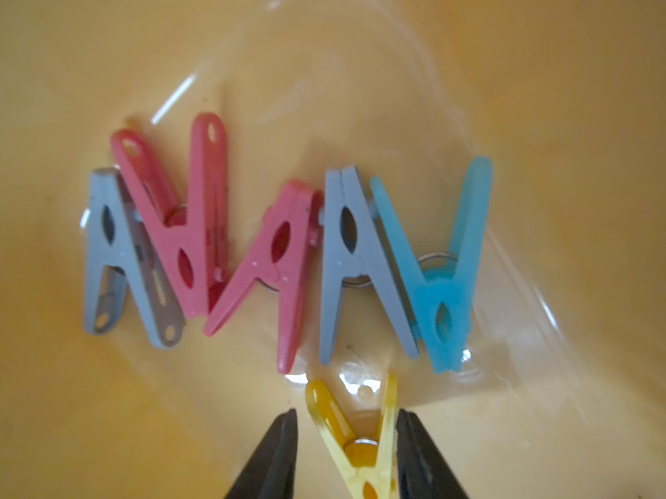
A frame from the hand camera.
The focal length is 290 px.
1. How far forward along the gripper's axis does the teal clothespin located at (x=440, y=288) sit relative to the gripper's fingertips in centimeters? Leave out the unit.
0.7
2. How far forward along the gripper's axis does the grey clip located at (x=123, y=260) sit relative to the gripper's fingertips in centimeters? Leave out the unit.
2.4
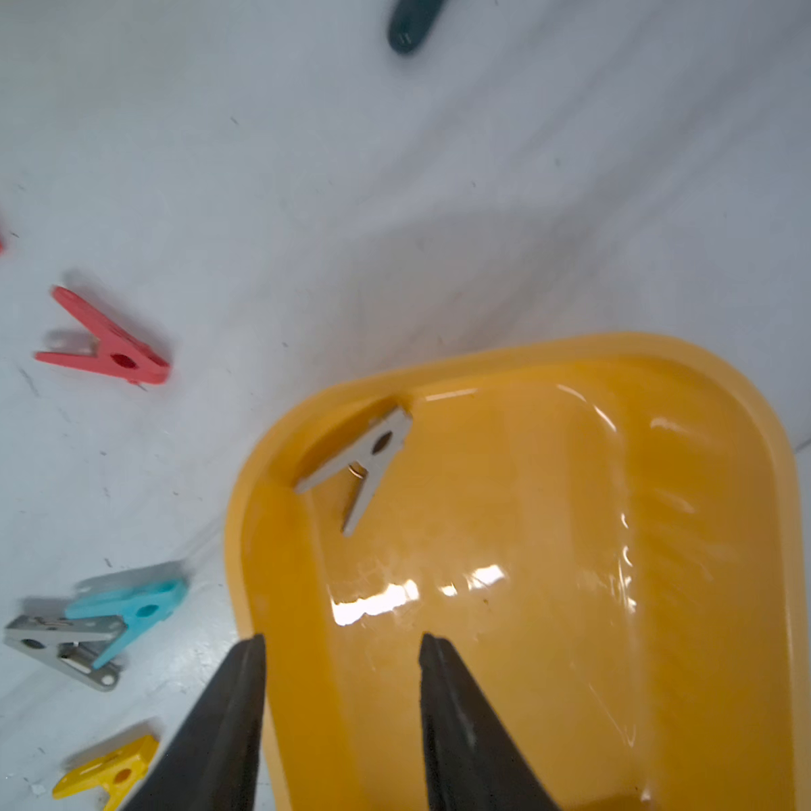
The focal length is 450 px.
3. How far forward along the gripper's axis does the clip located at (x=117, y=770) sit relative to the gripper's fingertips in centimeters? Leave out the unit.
5.7
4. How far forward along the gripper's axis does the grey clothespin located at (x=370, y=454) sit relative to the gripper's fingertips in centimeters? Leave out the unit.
8.8
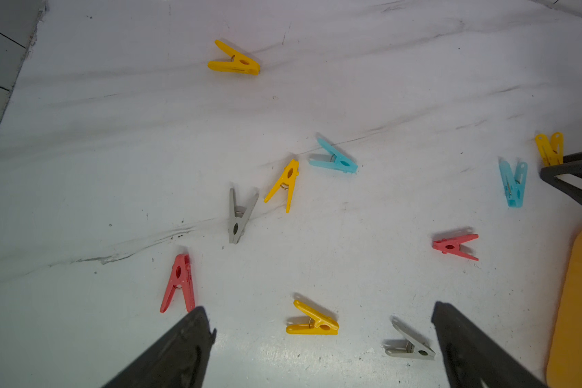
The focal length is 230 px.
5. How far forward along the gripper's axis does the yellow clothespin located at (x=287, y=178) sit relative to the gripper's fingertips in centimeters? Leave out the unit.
17.0
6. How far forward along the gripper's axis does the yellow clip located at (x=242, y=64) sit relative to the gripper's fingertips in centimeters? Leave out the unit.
22.8
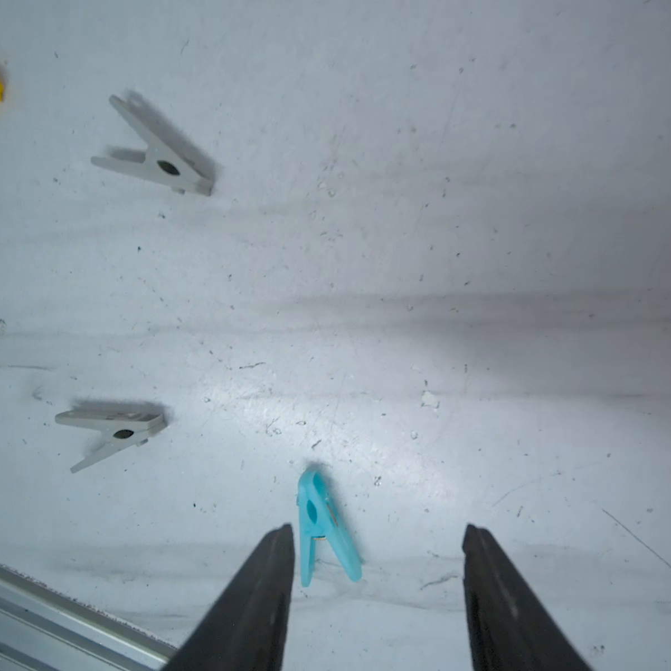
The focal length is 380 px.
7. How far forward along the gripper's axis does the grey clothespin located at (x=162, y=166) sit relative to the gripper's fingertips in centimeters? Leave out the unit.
12.4
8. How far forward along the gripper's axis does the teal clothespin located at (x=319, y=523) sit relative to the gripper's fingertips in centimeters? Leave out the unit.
6.5
